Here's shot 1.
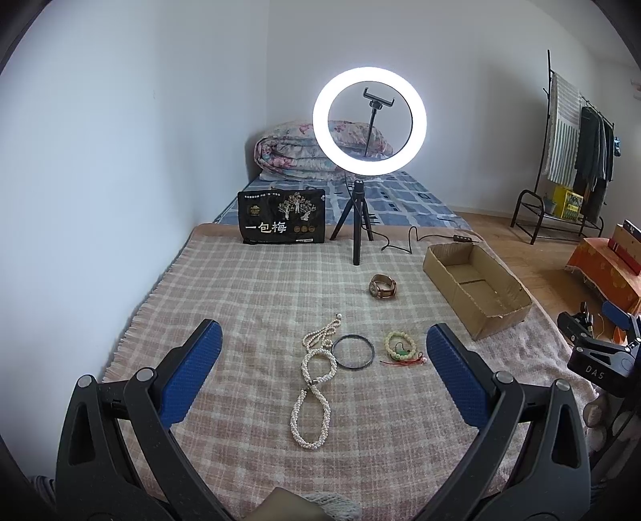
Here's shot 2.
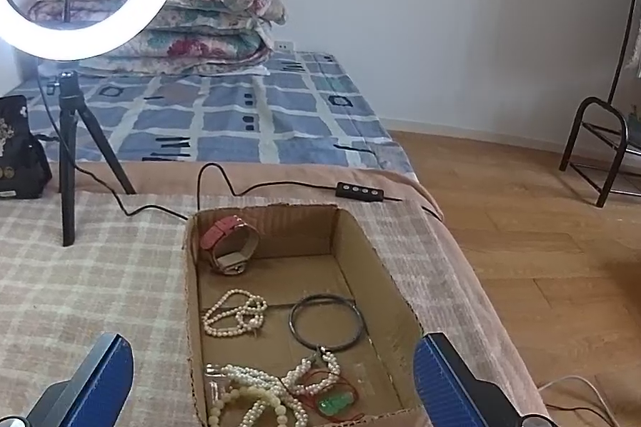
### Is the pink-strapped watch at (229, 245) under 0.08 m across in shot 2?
yes

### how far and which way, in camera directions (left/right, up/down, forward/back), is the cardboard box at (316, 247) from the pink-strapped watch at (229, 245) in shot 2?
right by 0.094 m / down by 0.005 m / forward by 0.038 m

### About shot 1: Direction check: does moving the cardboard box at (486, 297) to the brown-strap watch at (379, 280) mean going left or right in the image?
left

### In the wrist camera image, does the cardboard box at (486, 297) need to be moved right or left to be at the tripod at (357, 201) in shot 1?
left

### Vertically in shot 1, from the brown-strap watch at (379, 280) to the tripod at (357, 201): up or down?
up

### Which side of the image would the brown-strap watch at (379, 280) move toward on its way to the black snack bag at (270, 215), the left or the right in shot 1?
left

